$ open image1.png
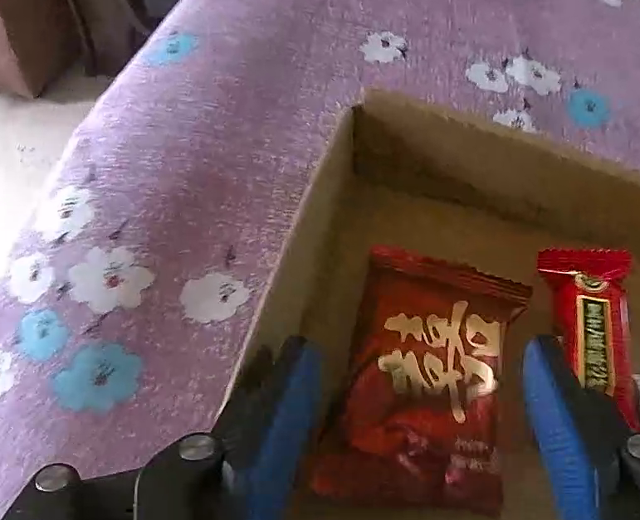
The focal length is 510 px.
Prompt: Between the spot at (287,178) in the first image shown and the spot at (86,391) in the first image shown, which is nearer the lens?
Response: spot at (86,391) in the first image shown

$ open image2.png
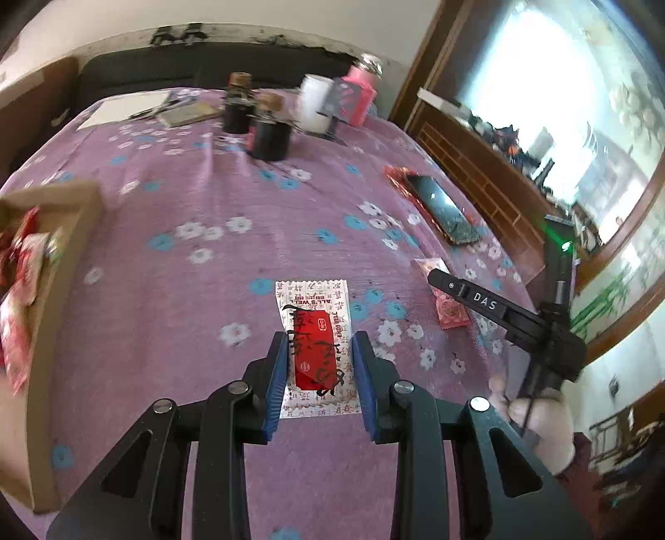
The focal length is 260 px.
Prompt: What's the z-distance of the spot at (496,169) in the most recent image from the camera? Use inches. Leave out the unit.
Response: 30.3

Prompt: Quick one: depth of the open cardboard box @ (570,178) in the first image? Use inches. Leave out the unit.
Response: 5.8

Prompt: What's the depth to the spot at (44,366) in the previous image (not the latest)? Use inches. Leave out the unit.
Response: 5.5

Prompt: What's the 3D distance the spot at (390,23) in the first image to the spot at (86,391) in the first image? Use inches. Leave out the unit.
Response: 7.6

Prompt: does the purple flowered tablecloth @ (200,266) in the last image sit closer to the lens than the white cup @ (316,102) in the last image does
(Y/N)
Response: Y

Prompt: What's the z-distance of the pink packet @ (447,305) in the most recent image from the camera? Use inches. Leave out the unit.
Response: 9.8

